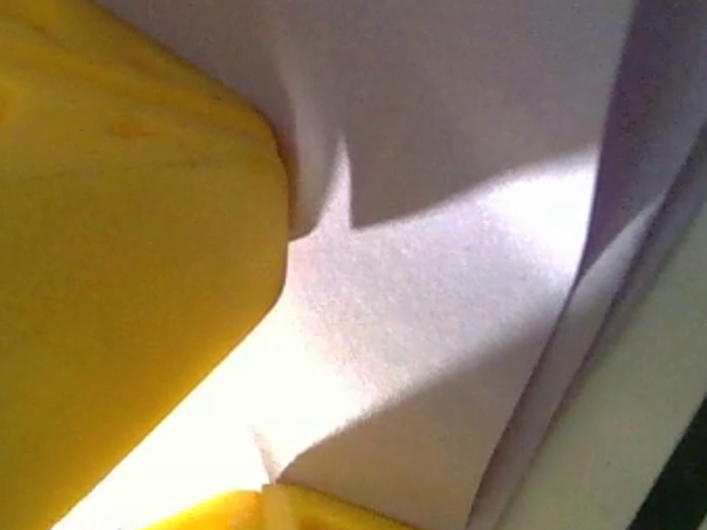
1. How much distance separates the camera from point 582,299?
Estimated at 6.4cm.
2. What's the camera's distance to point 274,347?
Approximately 8.4cm.
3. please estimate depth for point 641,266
It's about 6.0cm away.
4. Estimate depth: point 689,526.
Depth: 6.5cm.
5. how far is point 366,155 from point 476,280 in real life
1.4cm or so.
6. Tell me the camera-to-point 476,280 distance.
The depth is 6.8cm.
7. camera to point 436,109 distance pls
That's 6.5cm.
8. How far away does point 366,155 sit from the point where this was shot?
Roughly 7.0cm from the viewpoint.
